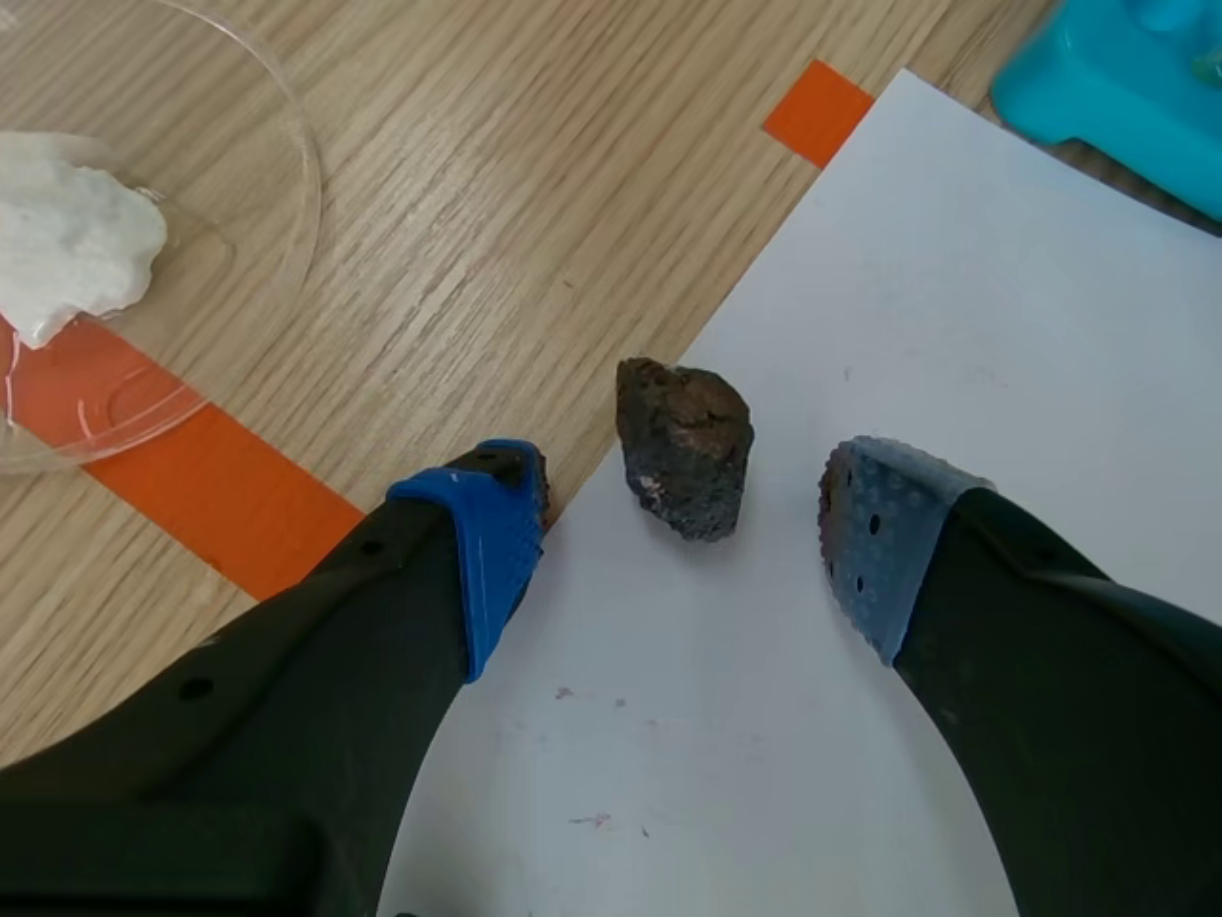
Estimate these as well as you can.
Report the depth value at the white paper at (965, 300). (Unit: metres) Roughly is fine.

0.13m

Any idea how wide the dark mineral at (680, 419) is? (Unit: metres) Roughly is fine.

0.02m

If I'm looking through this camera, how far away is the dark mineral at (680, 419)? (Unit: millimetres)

101mm

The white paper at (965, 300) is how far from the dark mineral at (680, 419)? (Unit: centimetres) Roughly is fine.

6cm

